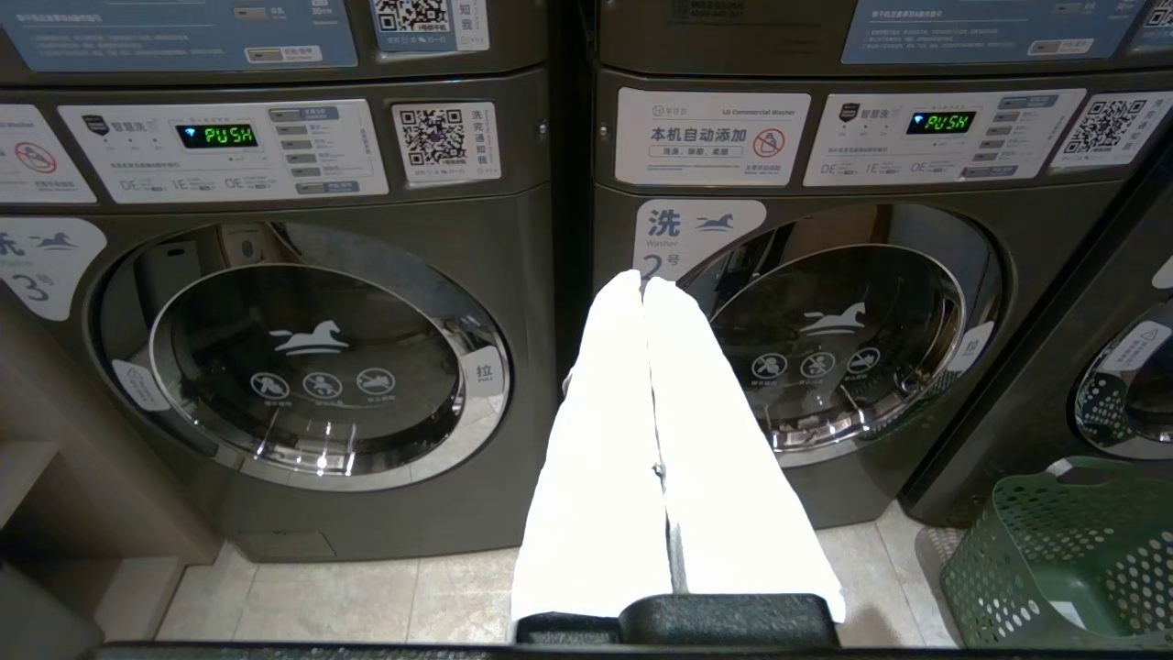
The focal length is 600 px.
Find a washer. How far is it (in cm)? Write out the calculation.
Location: (290, 287)
Endpoints: (47, 330), (552, 310)
Size in pixels = √((552 − 47)² + (330 − 310)²) = 505 px
Physical size ≈ 64.5 cm
Depth = focal length × physical size / size in pixels = 600 × 64.5 / 505 = 76.6 cm
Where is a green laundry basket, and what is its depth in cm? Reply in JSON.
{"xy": [1060, 560], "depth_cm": 124.8}
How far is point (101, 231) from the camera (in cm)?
64.8
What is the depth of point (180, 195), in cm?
61.7
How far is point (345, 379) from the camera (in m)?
0.87
